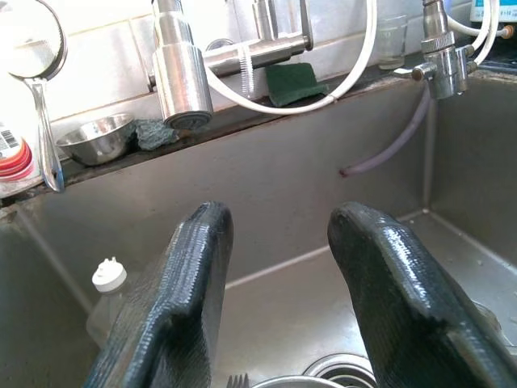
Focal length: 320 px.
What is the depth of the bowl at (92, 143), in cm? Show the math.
Actual size ≈ 7.4 cm
Endpoints: (65, 154), (133, 129)
Apparent size = √((133 − 65)² + (154 − 129)²) = 72 px
Depth = focal length × actual size ÷ apparent size = 320 × 7.4 ÷ 72 = 32.9 cm
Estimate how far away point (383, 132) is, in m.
0.414
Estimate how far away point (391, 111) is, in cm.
40.3
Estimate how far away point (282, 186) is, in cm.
40.7
